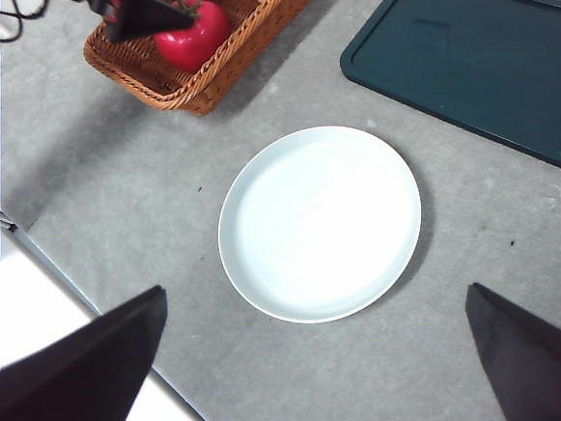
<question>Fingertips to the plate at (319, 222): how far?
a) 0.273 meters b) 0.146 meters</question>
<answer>a</answer>
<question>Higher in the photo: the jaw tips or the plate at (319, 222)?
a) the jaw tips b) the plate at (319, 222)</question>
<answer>b</answer>
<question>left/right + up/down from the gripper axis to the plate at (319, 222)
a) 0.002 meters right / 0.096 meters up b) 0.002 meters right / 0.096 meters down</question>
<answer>b</answer>
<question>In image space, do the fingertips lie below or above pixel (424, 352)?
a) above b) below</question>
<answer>a</answer>
